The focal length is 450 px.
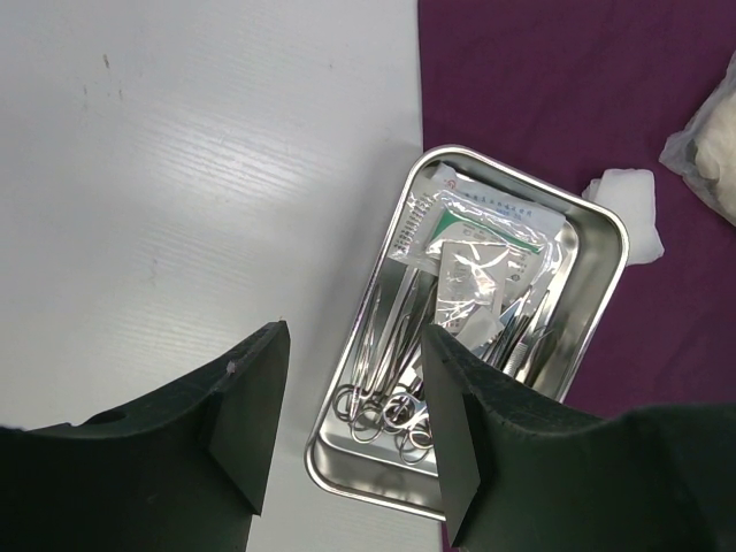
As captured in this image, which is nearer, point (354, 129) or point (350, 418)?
point (354, 129)

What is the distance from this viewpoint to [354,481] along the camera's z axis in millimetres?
312

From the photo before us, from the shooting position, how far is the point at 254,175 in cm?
29.7

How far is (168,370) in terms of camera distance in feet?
1.023

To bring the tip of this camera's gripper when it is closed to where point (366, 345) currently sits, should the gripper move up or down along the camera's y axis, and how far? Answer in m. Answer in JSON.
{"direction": "down", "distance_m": 0.029}

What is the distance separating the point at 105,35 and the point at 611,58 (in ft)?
1.100

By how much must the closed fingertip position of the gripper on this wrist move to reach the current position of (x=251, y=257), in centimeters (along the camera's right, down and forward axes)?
(-7.6, -3.3, 15.7)

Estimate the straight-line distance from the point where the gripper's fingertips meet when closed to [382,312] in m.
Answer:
0.175

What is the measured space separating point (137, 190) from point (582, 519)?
0.310m

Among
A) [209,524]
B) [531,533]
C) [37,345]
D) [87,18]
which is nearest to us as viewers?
[531,533]

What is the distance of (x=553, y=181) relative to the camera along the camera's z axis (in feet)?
1.070

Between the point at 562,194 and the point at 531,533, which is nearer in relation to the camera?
the point at 531,533

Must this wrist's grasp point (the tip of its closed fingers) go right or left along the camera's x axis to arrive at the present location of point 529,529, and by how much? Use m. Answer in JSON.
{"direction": "right", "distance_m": 0.026}

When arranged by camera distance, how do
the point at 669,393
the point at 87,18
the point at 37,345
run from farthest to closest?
the point at 669,393 → the point at 37,345 → the point at 87,18

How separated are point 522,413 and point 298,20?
29.2 cm

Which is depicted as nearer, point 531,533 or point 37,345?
point 531,533

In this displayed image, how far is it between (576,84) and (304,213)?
0.698ft

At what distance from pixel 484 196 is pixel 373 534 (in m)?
0.276

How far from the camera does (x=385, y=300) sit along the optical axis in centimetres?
32.3

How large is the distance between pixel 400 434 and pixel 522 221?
0.179 metres

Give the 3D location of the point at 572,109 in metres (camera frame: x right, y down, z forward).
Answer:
(0.143, -0.123, 0.319)

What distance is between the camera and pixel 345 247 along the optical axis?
314mm

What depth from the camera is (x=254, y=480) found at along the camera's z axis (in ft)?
0.349

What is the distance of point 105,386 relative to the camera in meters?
0.308

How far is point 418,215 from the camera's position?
0.303m

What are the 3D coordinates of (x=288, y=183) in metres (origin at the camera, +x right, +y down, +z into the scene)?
(-0.056, -0.066, 0.301)

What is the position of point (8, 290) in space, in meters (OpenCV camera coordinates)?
(-0.235, 0.005, 0.288)
